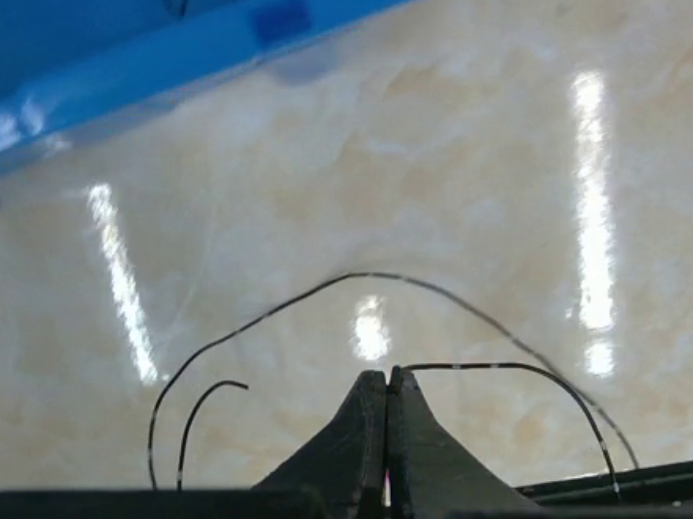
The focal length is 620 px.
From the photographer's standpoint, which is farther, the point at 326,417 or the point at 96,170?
the point at 326,417

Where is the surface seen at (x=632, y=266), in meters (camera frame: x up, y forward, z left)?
(-0.003, 0.246, -0.117)

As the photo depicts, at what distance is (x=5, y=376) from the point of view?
0.257 metres

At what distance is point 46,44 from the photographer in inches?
8.92

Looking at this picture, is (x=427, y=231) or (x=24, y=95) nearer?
(x=24, y=95)

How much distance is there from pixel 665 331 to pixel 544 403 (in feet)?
0.196

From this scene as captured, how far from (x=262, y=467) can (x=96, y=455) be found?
0.071 m

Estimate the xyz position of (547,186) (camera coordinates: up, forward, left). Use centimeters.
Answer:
(2.9, 23.9, -7.9)

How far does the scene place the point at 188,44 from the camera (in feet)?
0.398

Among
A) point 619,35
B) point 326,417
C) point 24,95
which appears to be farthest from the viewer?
point 326,417

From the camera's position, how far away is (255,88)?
23.2 cm

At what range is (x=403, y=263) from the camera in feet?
0.806

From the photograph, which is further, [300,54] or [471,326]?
[471,326]

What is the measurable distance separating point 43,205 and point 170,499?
0.235 m

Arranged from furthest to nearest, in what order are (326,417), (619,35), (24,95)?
(326,417) > (619,35) > (24,95)

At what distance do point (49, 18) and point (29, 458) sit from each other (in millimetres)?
177

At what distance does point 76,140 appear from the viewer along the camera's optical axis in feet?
0.775

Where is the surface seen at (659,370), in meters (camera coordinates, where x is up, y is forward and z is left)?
(-0.048, 0.255, -0.136)

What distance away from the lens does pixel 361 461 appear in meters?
0.086

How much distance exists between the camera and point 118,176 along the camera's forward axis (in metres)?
0.239

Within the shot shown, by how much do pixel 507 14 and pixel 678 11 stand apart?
64 millimetres

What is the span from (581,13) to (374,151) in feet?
0.298

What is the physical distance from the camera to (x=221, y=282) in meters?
0.248
